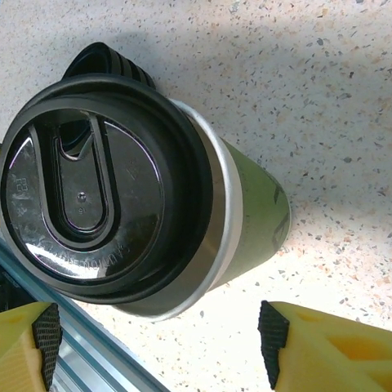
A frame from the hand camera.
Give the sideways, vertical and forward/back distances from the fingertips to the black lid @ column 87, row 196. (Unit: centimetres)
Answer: Left by 2.6 cm / up by 2.1 cm / forward by 3.7 cm
